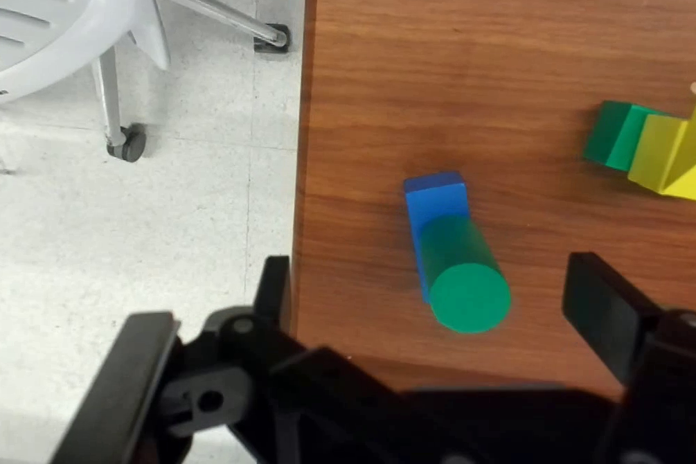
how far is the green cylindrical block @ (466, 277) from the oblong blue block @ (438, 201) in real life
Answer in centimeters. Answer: 6.3cm.
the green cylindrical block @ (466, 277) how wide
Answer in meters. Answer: 0.027m.
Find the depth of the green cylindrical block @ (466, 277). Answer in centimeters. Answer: 18.2cm.
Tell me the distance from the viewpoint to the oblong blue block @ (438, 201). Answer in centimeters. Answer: 23.8cm.
